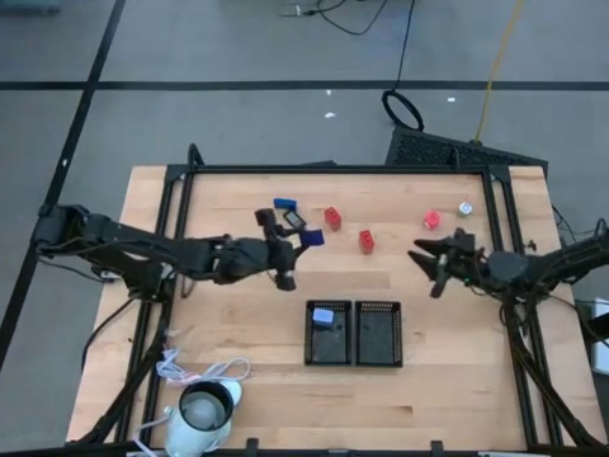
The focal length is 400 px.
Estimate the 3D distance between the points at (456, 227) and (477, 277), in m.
0.126
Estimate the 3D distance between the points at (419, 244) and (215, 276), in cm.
43.8
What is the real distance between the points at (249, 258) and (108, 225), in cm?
24.3
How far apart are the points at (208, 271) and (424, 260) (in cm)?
43.6
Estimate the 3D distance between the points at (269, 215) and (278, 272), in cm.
13.1
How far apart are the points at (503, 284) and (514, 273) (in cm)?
4.7
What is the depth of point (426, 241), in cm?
88.2
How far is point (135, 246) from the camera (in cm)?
70.4
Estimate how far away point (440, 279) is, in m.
0.785
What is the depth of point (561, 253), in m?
0.795
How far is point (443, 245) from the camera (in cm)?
87.6
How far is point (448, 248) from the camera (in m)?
0.881
